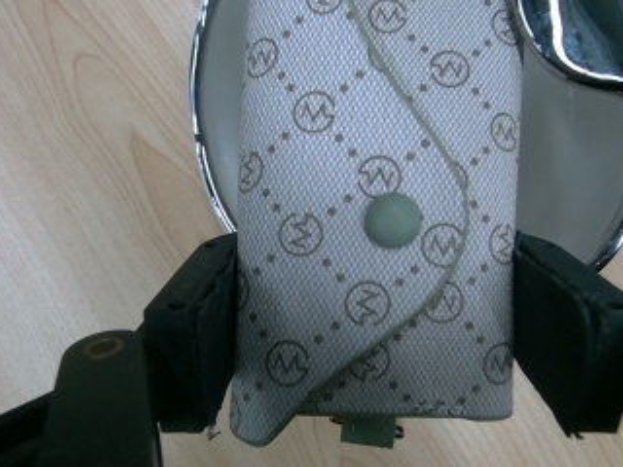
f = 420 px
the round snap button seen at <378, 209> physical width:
1 centimetre.
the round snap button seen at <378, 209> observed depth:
8 centimetres.
